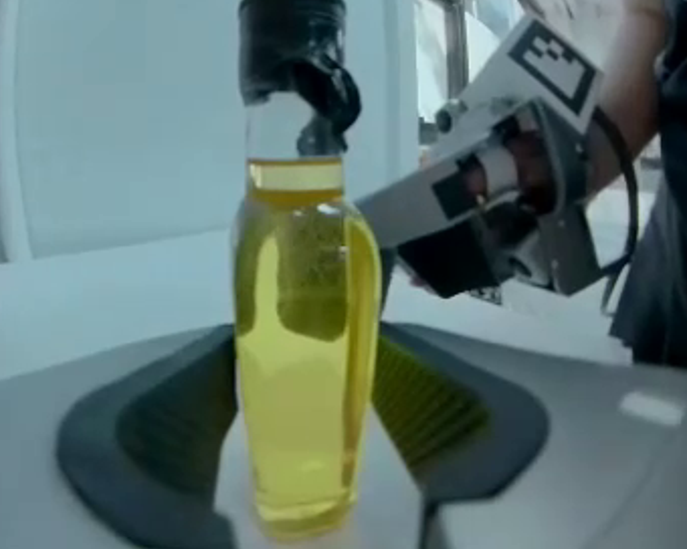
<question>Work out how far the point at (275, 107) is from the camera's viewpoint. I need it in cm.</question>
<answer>7.0 cm</answer>
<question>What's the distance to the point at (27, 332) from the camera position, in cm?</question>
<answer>19.8 cm</answer>
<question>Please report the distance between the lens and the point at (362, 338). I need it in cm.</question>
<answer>9.5 cm</answer>
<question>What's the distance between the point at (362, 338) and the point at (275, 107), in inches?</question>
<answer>2.8 in</answer>
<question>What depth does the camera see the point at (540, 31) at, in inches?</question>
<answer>5.0 in</answer>
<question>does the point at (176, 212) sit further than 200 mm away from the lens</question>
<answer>Yes</answer>
